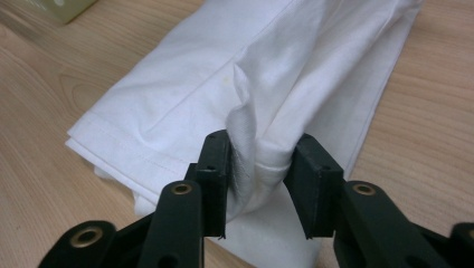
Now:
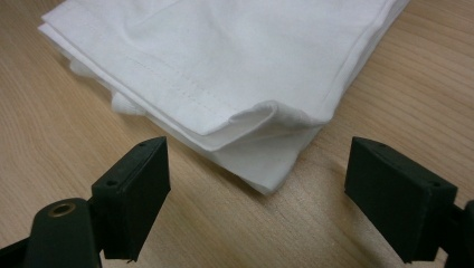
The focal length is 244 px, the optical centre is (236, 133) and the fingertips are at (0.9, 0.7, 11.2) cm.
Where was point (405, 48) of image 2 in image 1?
[405, 111]
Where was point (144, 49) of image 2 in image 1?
[160, 149]
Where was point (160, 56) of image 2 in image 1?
[174, 153]
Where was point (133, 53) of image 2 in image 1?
[150, 154]
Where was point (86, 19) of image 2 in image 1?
[105, 129]
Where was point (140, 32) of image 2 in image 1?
[154, 135]
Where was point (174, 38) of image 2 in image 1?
[185, 133]
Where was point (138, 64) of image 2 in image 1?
[155, 165]
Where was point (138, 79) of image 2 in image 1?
[157, 183]
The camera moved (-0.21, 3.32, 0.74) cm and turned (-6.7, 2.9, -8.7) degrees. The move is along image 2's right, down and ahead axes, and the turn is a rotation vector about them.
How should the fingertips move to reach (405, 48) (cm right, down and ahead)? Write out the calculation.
Same point in image 1: (405, 111)
Lens distortion: small
Without the rotation = (405, 111) rotated by (6.7, -2.9, 8.7) degrees = (393, 108)
Shift in y = 108 - 48 = 60 px
Pixels from centre = 108 - 133 = -25 px
Depth = (focal length * move down - pixels from centre * move ahead) / shift = (244 * 3.32 - (-25) * 0.74) / 60 = (810.08 - (-18.5)) / 60 = 828.58 / 60 = 13.8 cm
Right of the camera: about 9.7 cm
Down from the camera: about -4.9 cm
Offset = (right, down, depth) - fingertips = (9.7, -4.9, 13.8) - (0.9, 0.7, 11.2) = (8.8, -5.6, 2.6) cm
Between the fingers? no
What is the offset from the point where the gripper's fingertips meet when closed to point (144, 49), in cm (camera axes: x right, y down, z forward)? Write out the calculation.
Same point in image 1: (160, 149)
Lens distortion: small
Without the rotation = (160, 149) rotated by (6.7, -2.9, 8.7) degrees = (147, 108)
Shift in y = 108 - 49 = 59 px
Pixels from centre = 108 - 133 = -25 px
Depth = (focal length * move down - pixels from centre * move ahead) / shift = (244 * 3.32 - (-25) * 0.74) / 59 = (810.08 - (-18.5)) / 59 = 828.58 / 59 = 14.0 cm
Right of the camera = (x - centre x) * depth / focal length = (144 - 236) * 14.0 / 244 = -5.3 cm
Down from the camera = (y - centre y) * depth / focal length = (49 - 133) * 14.0 / 244 = -4.8 cm
Offset = (right, down, depth) - fingertips = (-5.3, -4.8, 14.0) - (0.9, 0.7, 11.2) = (-6.2, -5.5, 2.8) cm
Between the fingers? no
